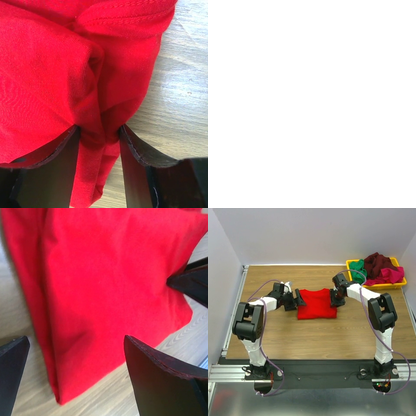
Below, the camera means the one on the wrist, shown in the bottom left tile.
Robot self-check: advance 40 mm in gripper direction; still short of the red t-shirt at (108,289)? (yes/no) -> yes
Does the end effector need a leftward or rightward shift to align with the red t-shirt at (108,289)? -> right
